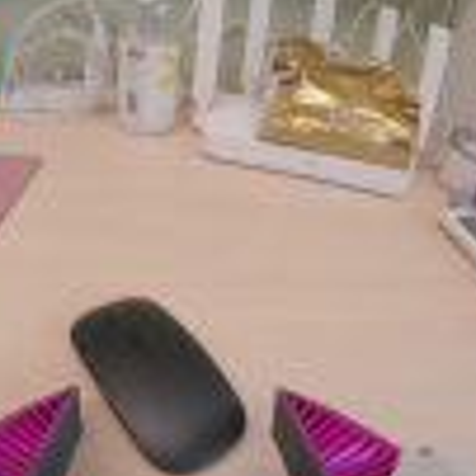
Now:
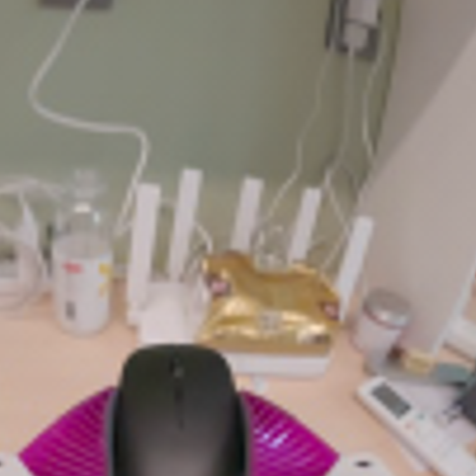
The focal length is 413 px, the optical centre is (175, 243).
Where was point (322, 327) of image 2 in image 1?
[402, 129]
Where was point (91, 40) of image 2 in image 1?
out of view
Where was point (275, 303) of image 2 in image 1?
[349, 99]
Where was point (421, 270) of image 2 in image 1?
out of view
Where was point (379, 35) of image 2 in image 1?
out of view
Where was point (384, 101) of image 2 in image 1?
out of view
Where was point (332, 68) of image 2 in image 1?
out of view
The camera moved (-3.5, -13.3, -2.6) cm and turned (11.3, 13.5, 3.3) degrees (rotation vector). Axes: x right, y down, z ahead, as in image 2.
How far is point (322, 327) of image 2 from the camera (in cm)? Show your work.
Match in image 1: (402, 129)
Lens distortion: too large to triangulate
Depth by eye ≈ 41.5 cm
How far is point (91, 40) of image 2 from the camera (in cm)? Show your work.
Match in image 1: out of view, so can't triangulate
Depth by eye ≈ 44.8 cm
